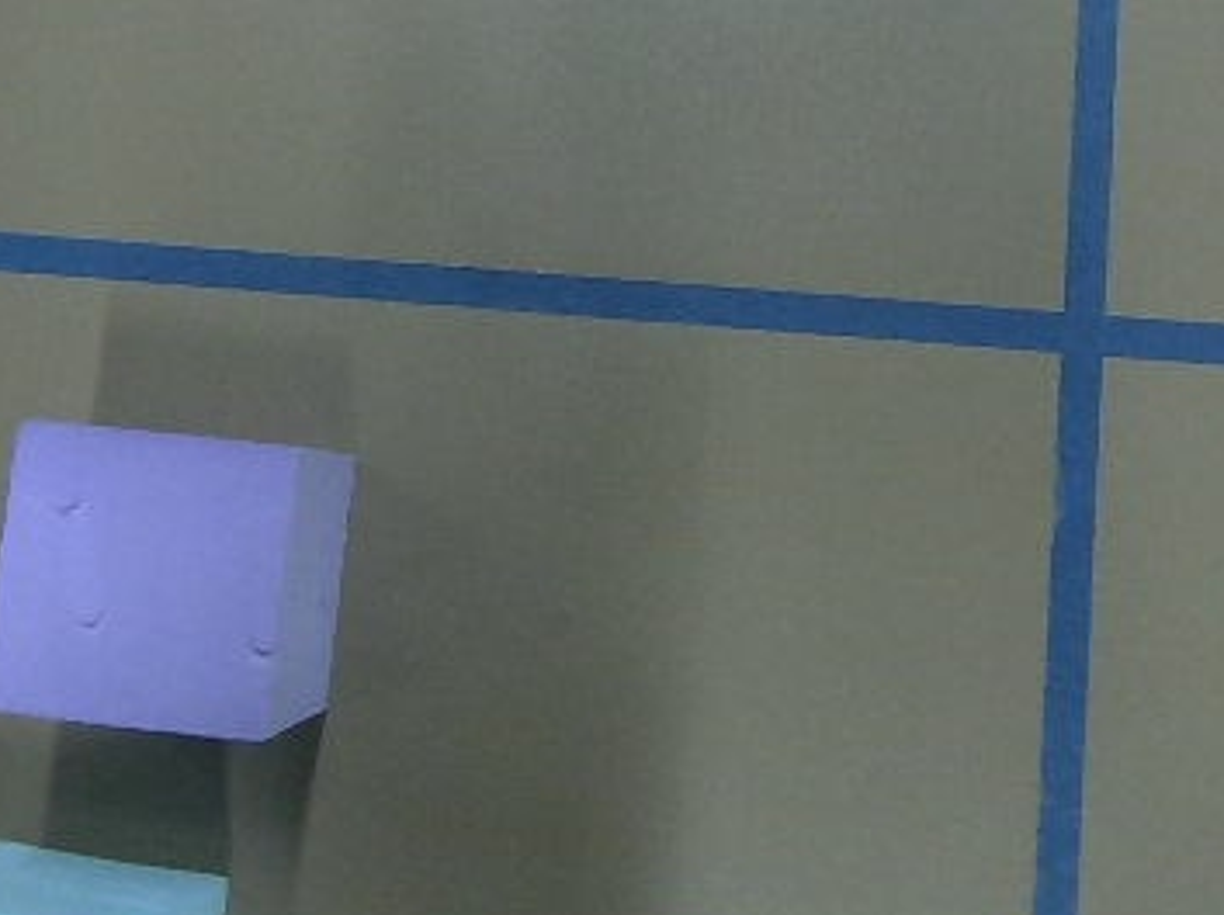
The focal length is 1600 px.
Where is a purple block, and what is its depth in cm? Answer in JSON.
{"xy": [164, 590], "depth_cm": 33.0}
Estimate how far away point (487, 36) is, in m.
0.408
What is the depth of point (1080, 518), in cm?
37.9
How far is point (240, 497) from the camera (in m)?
0.332
